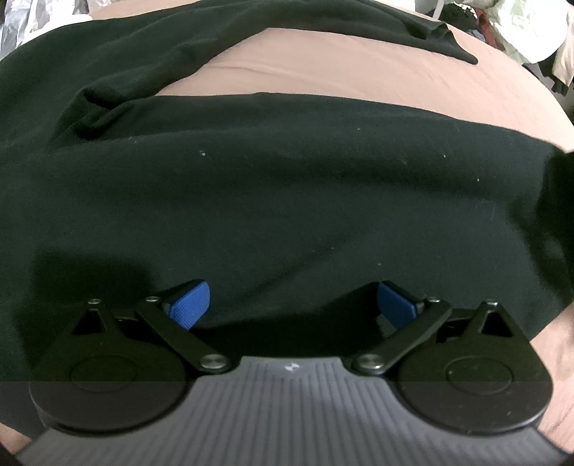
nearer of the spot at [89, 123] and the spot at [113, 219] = the spot at [113, 219]
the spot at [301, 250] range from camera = 0.152 m
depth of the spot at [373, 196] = 0.160 m
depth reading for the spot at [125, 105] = 0.186 m
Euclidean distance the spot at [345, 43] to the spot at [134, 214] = 0.314 m
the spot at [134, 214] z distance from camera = 0.149 m
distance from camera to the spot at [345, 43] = 0.276 m
